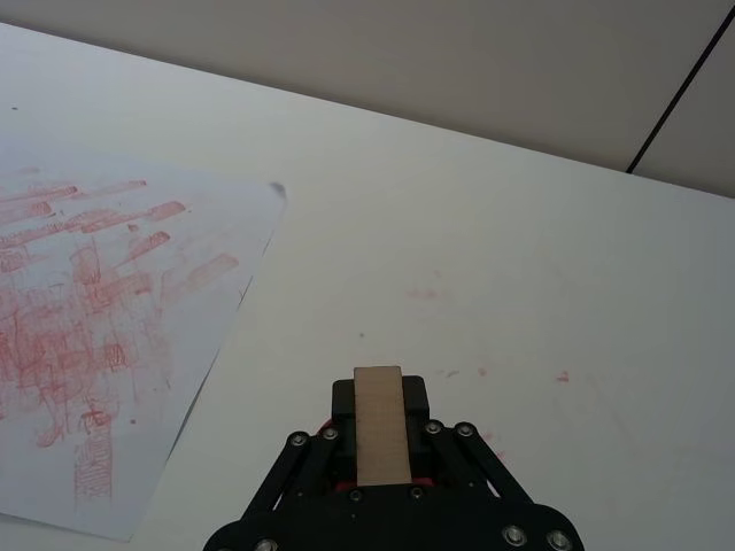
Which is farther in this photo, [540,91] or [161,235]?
[540,91]

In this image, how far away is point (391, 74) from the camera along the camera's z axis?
37.2 cm

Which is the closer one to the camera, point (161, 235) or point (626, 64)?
point (161, 235)

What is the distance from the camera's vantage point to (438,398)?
232mm

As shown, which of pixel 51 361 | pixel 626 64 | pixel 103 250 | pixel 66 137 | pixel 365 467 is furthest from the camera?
pixel 626 64

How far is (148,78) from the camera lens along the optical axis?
359 millimetres

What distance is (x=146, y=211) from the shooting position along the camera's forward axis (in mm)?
273

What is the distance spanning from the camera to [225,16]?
358mm

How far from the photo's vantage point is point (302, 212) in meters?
0.29

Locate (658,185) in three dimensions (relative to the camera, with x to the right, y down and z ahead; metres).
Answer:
(0.240, -0.075, 0.371)

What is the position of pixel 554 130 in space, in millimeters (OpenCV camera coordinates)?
(159, -125, 386)

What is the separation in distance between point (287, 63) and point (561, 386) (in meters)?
0.33

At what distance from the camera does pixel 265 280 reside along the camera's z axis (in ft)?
0.84

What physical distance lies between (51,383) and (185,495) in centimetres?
8.3

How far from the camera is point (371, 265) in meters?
0.28

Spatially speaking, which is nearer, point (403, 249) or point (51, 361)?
point (51, 361)

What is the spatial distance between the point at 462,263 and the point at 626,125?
213 millimetres

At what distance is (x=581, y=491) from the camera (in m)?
0.22

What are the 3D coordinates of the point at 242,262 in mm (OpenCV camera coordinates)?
(-74, -8, 262)

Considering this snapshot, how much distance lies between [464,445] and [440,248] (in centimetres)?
17.1

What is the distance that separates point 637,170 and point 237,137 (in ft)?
1.12

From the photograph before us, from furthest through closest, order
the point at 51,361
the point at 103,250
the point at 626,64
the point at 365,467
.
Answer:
the point at 626,64, the point at 103,250, the point at 51,361, the point at 365,467

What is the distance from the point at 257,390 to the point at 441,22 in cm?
29.2
